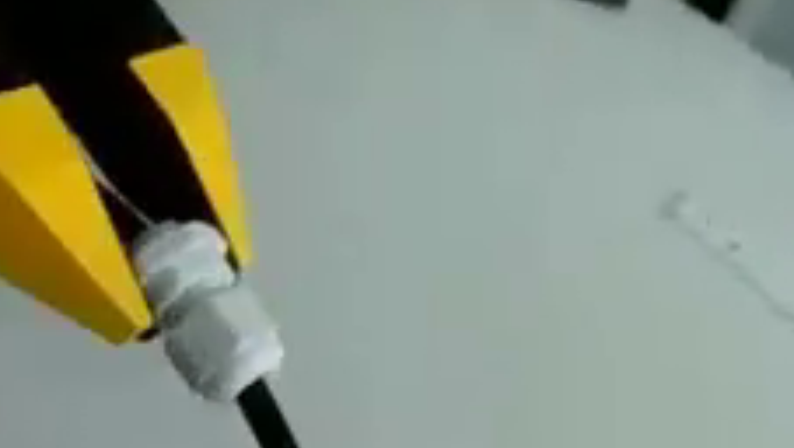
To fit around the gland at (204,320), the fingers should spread 2 centimeters.
